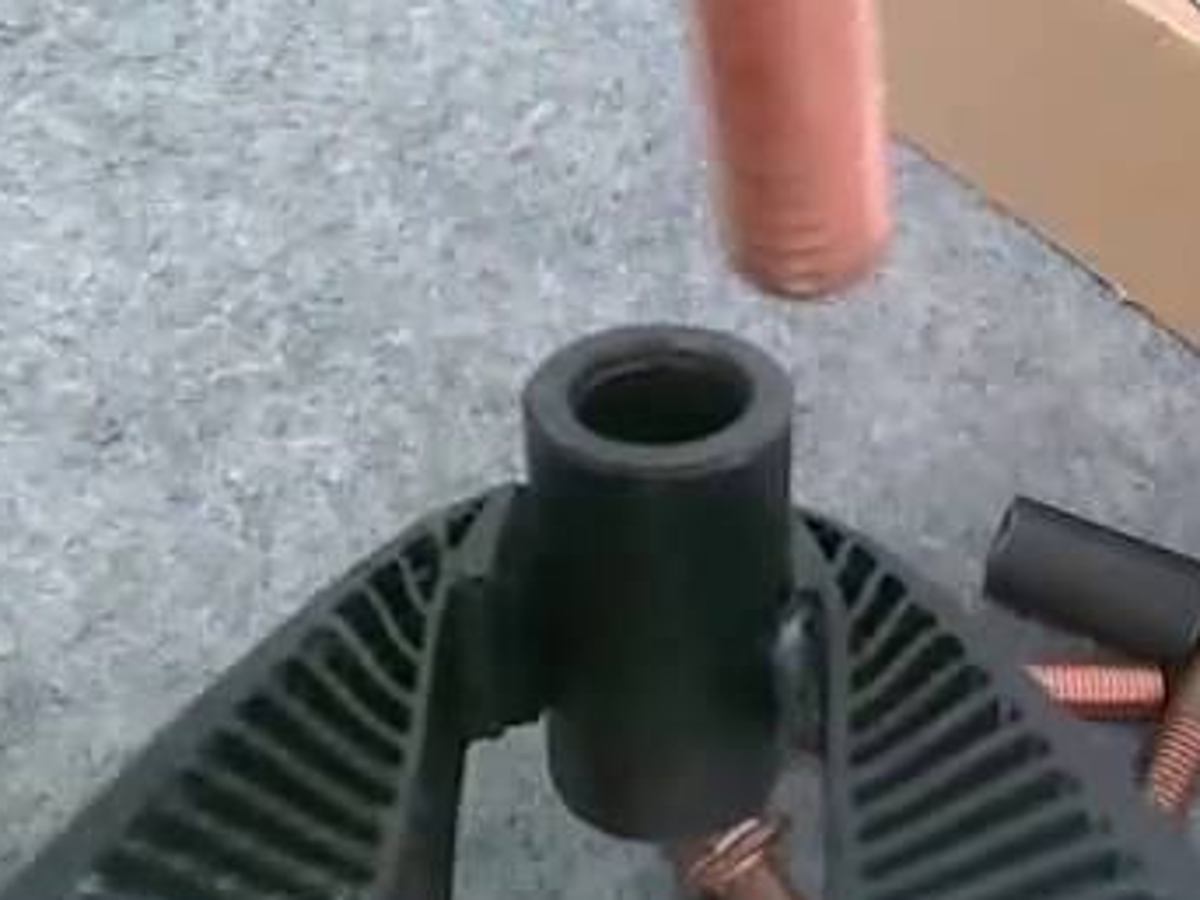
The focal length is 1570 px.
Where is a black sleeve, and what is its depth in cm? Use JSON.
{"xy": [652, 562], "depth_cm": 11.6}
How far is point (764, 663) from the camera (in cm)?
12.5
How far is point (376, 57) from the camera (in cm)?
32.9
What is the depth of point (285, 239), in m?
0.303
